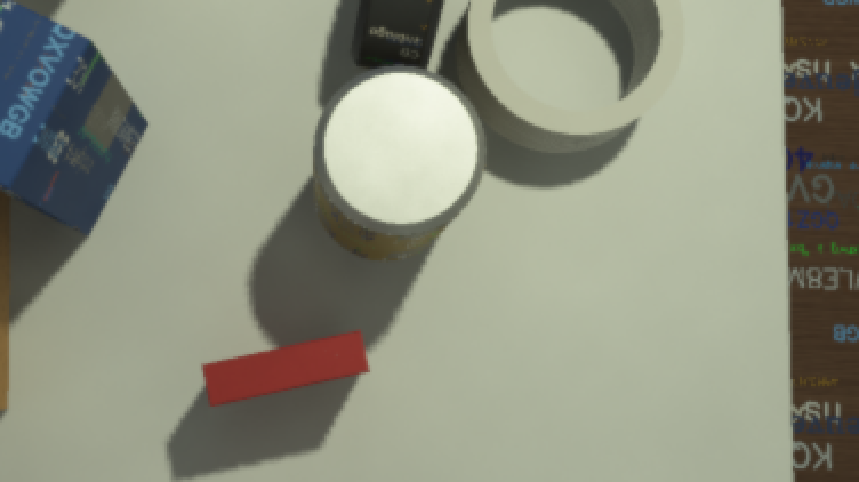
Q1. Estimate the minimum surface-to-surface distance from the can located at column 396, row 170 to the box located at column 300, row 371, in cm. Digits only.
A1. 3.6

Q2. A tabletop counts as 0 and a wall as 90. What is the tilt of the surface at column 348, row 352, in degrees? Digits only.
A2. 0

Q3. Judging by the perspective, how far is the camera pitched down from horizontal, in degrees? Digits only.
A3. 82

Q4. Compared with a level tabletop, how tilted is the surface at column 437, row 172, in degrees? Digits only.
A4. 0

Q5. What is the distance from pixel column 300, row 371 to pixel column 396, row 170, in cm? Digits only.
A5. 9.2

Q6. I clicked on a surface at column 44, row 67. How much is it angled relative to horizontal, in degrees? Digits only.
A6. 0

